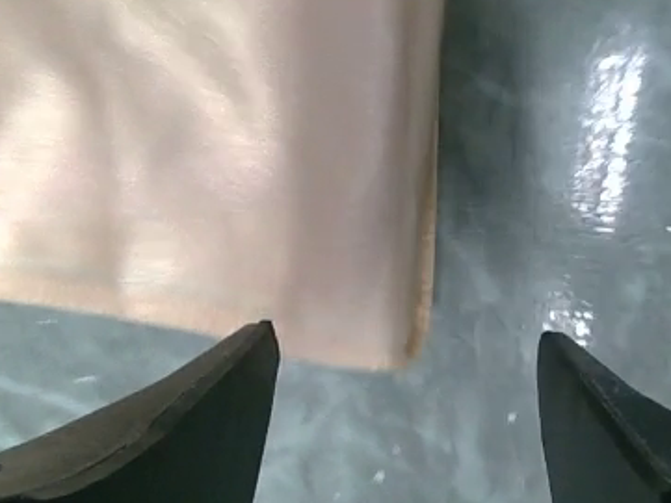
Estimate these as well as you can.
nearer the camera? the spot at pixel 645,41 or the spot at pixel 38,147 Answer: The spot at pixel 645,41.
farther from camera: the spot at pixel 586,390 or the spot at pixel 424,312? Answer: The spot at pixel 424,312.
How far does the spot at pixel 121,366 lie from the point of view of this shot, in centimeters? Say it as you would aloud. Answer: Twenty-two centimetres.
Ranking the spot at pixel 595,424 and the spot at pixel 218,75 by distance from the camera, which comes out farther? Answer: The spot at pixel 218,75.
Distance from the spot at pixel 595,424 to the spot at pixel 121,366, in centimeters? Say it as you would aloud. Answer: Fifteen centimetres.
